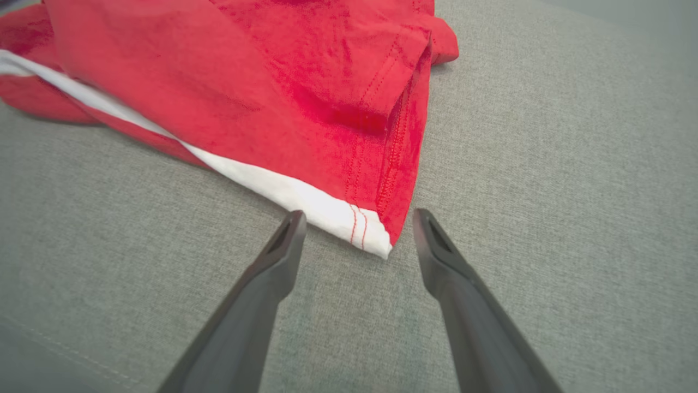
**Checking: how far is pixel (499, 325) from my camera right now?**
65 mm

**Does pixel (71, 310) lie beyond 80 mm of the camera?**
yes

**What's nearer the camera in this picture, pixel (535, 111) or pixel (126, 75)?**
pixel (126, 75)

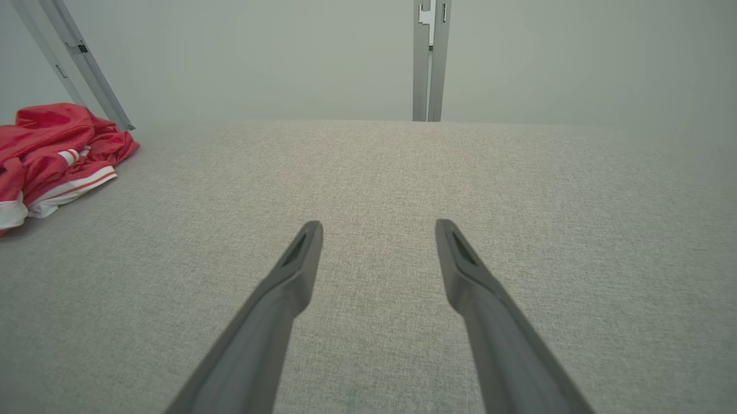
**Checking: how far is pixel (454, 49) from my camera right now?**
653 mm

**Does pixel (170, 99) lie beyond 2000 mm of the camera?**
no

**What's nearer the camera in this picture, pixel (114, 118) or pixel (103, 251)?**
pixel (103, 251)

